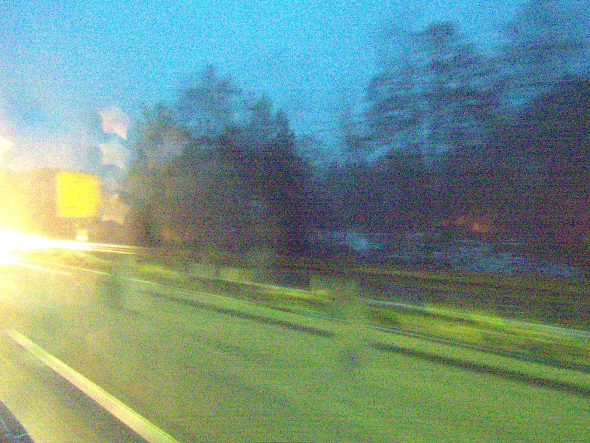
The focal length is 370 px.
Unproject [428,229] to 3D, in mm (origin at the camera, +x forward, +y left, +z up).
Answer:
(34372, -12328, -710)

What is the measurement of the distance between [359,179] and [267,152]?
10.0m

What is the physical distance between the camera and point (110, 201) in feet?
58.6

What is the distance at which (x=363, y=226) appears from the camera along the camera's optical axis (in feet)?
112

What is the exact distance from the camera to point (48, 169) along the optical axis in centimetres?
1622

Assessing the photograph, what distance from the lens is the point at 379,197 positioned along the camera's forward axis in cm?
3376

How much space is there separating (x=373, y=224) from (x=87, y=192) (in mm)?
24713

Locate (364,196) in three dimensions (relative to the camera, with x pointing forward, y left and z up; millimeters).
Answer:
(32640, -6128, 2130)

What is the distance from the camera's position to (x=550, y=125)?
23813 millimetres

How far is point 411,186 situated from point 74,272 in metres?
25.1

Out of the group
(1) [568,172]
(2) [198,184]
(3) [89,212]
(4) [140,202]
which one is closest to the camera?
(3) [89,212]

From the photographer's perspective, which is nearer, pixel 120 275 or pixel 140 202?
pixel 120 275

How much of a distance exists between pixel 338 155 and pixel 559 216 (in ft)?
65.3

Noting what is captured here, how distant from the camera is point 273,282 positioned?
41223 mm

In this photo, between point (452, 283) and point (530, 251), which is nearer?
point (452, 283)

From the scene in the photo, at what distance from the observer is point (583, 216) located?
27971 millimetres

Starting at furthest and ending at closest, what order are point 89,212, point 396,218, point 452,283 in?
point 396,218, point 89,212, point 452,283

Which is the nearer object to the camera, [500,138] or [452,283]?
[452,283]

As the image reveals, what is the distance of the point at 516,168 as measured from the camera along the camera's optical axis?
21.2 metres

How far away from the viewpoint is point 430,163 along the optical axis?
33995 mm

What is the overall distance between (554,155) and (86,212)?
28.7m

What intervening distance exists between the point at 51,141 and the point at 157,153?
35.7 meters

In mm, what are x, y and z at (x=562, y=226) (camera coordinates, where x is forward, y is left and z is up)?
(25672, -18254, -311)
